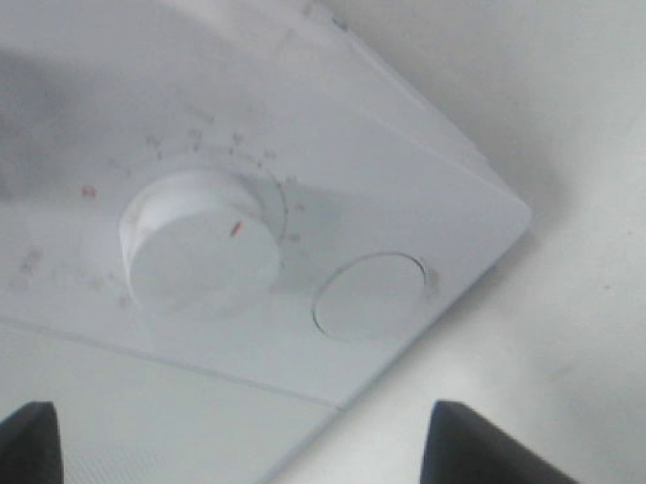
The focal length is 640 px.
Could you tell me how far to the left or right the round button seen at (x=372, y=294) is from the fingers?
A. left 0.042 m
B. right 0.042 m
B
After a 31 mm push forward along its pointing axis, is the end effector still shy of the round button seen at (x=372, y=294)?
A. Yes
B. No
A
